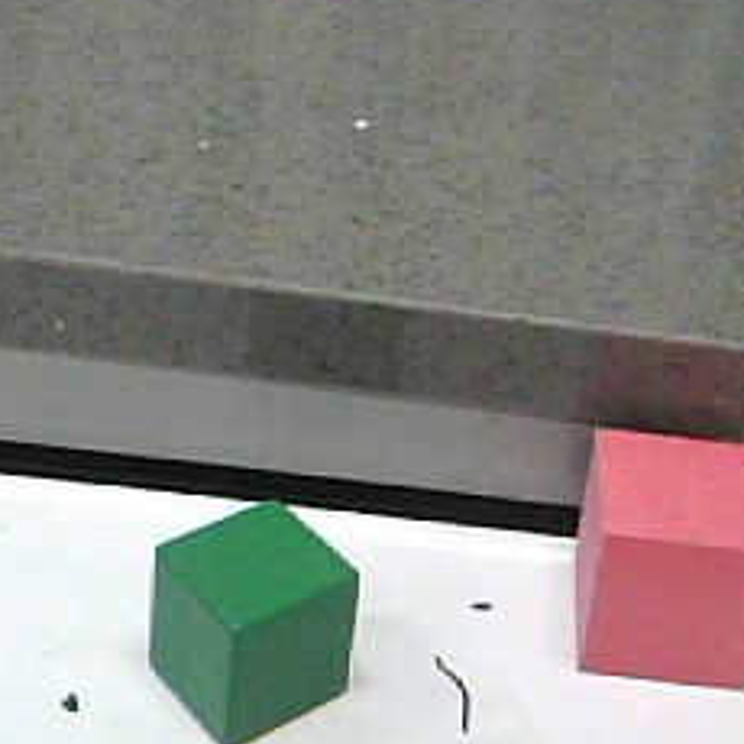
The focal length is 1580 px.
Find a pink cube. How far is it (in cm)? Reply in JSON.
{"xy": [680, 525], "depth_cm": 53.0}
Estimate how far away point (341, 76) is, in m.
0.758
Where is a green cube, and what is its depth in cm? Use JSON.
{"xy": [257, 600], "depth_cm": 49.0}
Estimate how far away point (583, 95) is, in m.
0.771
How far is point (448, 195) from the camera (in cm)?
65.5
